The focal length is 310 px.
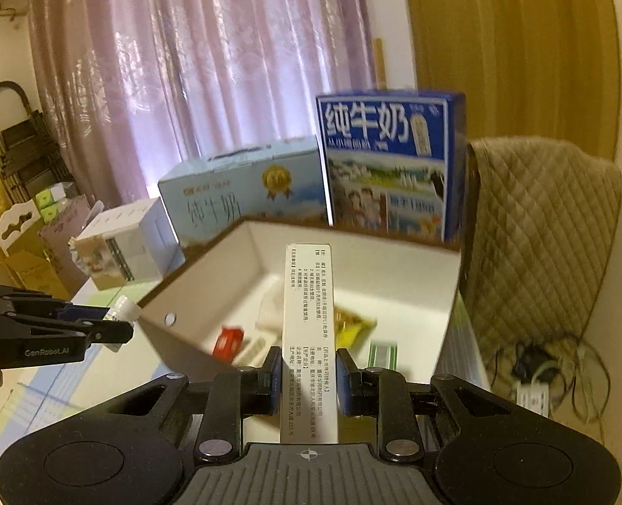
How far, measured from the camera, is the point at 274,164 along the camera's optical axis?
1.594 feet

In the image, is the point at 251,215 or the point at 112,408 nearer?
the point at 112,408

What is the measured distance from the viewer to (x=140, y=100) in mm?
1296

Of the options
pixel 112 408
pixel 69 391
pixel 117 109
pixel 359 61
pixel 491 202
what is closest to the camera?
pixel 112 408

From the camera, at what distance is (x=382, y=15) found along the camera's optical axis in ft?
2.10

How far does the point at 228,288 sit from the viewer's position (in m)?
0.51

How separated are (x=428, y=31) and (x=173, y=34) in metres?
1.22

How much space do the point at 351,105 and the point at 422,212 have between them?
0.20 meters

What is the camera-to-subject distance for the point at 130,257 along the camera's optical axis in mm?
573

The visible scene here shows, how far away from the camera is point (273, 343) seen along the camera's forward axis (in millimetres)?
400

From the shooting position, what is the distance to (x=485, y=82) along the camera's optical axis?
1.512 ft

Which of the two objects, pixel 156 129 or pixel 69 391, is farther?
pixel 156 129

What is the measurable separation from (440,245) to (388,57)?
0.61m

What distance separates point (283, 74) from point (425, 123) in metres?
1.07

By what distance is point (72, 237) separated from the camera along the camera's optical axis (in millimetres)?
1074

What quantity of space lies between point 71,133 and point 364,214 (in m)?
1.86

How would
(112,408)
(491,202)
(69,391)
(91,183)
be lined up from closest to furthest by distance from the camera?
(112,408), (69,391), (491,202), (91,183)

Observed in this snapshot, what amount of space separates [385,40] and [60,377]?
1045mm

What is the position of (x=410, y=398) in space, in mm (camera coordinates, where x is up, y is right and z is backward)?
(-38, 27, -76)

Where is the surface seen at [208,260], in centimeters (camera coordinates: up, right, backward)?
(-1.0, -15.3, -46.1)

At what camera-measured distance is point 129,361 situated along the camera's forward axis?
429 mm

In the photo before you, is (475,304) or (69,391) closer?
(69,391)

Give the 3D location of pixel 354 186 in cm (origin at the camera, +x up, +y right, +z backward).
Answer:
(11.4, 7.4, -53.6)
